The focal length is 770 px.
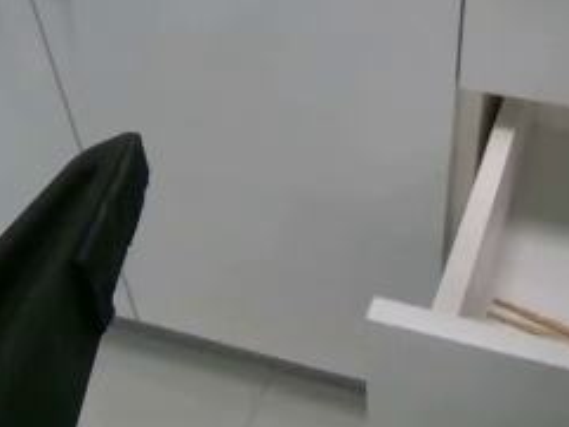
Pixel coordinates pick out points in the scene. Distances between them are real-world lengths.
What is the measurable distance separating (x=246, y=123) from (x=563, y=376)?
1.301 feet

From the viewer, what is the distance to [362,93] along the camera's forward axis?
63.6 centimetres

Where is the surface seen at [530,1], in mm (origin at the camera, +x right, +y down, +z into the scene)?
(175, -151, 526)

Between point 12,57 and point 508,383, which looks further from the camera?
point 12,57

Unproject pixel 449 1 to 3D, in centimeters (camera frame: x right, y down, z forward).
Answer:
(12.2, -15.6, 55.1)

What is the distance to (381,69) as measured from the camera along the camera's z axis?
2.018 feet

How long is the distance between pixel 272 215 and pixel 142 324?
0.39 m

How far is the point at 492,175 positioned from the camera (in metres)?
0.57

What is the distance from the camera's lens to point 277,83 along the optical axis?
66.6 centimetres

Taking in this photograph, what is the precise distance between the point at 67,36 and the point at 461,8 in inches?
14.43

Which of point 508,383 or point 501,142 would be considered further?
point 501,142

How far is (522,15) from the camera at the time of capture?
53.7cm

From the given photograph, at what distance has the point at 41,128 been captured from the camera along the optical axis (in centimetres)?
82.3

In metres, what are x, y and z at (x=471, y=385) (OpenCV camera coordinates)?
(0.107, 0.098, 0.431)

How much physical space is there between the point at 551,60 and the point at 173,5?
31.2cm

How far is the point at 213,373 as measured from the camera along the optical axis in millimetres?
1027

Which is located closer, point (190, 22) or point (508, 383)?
point (508, 383)

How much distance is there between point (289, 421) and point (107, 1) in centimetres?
54.9

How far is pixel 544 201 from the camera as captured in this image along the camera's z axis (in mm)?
728

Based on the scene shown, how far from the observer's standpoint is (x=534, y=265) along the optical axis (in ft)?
2.25

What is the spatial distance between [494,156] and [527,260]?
14.4cm
